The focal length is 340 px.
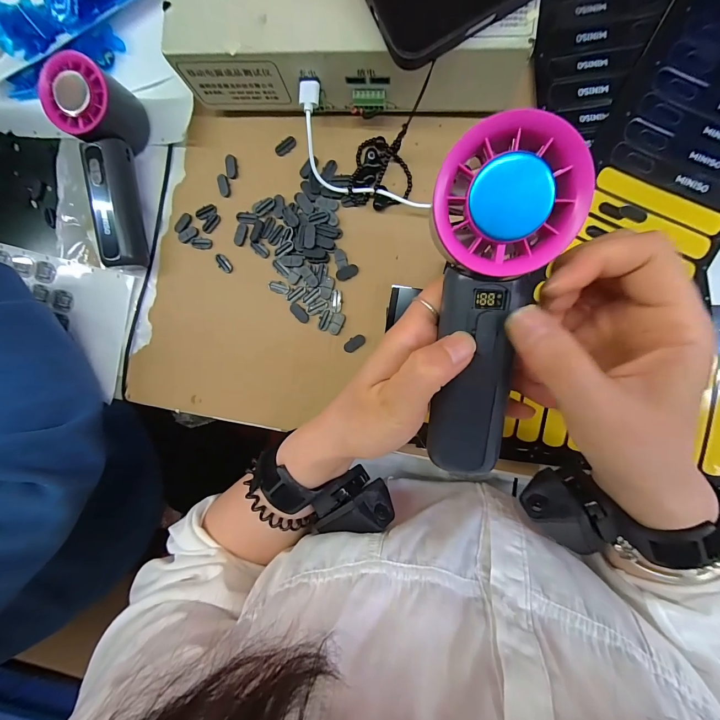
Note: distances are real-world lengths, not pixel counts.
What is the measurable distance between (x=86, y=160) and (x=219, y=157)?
0.106m

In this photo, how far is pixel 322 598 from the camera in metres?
0.190

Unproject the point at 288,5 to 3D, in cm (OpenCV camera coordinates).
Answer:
(-4.8, -24.0, 22.8)

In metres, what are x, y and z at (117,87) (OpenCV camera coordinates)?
(-0.202, -0.227, 0.281)

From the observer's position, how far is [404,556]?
0.201 m

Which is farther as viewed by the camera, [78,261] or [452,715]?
[78,261]

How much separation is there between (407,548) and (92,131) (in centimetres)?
39.3

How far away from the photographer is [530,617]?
185 mm

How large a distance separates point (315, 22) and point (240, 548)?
386 millimetres

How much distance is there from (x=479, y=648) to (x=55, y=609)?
1.728 feet

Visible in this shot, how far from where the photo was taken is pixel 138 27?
0.305 m

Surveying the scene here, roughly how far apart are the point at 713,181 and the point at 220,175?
1.277 ft

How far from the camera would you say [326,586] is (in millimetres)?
196

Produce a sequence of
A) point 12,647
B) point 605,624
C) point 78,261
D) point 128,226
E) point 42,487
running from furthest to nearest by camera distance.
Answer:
point 12,647 > point 78,261 > point 128,226 > point 42,487 > point 605,624

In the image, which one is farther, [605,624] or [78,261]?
[78,261]

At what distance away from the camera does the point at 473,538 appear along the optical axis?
22.2 cm

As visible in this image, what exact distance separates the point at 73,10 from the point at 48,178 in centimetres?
14.5

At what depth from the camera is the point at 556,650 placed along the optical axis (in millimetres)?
172

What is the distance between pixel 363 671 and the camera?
15.6cm

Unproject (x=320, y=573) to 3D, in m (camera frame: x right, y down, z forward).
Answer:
(-0.024, 0.130, 0.204)

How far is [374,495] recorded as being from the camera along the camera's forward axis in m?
0.232

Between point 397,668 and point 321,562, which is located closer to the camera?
point 397,668

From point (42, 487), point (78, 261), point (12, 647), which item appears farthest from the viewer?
point (12, 647)
